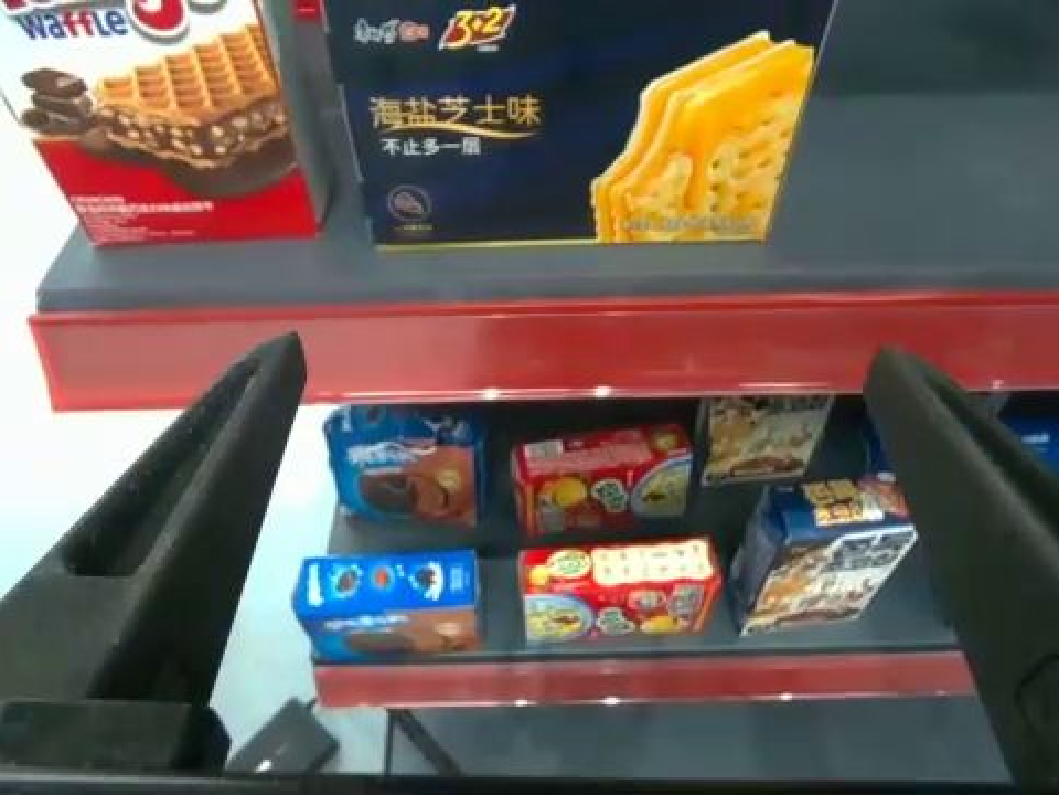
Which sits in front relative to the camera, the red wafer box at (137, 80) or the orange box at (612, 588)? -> The red wafer box.
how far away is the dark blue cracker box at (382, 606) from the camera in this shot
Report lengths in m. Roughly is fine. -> Around 0.58 metres.
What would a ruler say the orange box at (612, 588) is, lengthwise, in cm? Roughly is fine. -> Around 16 centimetres.
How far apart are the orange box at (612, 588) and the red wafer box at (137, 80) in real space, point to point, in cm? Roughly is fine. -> Around 47 centimetres.
